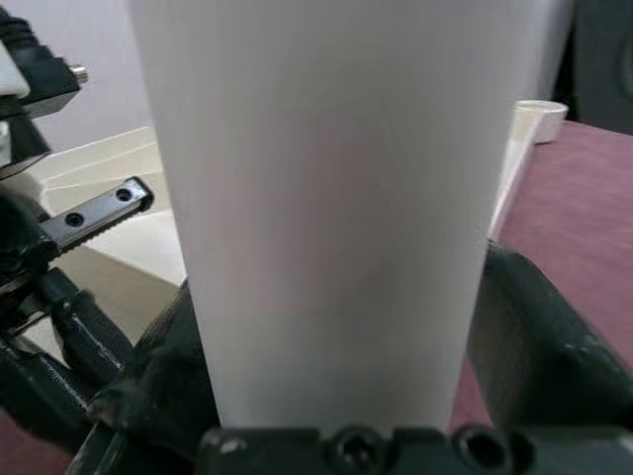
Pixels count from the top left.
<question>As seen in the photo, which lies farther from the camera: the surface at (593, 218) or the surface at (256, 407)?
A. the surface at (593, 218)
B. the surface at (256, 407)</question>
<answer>A</answer>
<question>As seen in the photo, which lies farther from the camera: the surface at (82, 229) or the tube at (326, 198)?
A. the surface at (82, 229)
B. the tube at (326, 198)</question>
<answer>A</answer>
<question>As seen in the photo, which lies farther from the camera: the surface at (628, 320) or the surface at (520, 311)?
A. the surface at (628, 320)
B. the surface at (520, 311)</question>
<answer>A</answer>
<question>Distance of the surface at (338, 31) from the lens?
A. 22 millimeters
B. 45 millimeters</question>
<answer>B</answer>
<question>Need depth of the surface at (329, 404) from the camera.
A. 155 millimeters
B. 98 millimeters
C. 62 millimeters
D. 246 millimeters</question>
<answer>C</answer>
